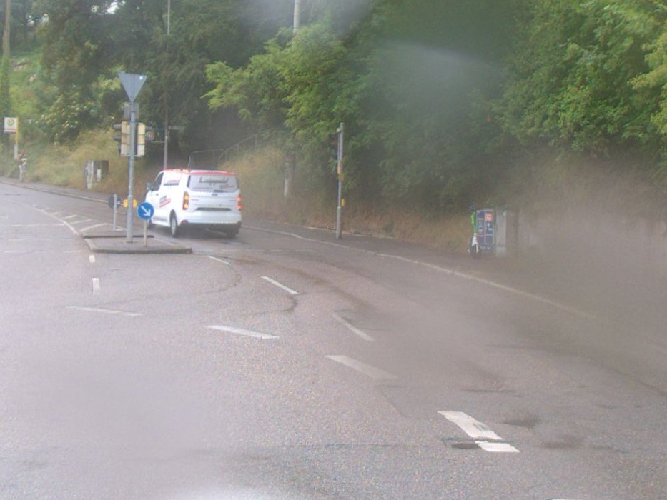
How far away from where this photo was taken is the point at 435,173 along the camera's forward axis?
33.1 meters

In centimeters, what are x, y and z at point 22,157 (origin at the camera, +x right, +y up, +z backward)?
(-1736, 493, -6441)

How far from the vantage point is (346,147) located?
35.3m

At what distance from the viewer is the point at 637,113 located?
2033cm

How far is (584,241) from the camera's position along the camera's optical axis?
23.8 meters

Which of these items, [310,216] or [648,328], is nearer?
[648,328]

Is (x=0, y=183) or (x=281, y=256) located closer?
(x=281, y=256)

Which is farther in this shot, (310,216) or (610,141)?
(310,216)

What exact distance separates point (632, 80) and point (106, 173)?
138 ft

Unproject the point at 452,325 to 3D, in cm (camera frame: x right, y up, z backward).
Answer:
(158, -95, -1534)

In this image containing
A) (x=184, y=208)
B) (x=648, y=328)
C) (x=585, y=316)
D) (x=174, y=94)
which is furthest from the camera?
(x=174, y=94)

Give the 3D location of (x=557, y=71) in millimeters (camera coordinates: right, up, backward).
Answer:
(4145, 3157, -21282)

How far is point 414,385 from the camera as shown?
1038 centimetres

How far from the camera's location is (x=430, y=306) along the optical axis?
1742 centimetres

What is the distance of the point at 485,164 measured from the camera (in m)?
28.0

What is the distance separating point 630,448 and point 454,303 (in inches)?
408

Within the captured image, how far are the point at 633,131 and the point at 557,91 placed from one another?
2.12 metres

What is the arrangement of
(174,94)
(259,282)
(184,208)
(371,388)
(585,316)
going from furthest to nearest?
(174,94), (184,208), (259,282), (585,316), (371,388)

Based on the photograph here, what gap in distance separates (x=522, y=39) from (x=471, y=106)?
7.42ft

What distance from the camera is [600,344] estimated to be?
1369 cm

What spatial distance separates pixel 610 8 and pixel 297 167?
1070 inches

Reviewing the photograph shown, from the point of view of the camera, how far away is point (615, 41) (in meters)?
19.3

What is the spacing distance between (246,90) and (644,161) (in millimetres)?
23454
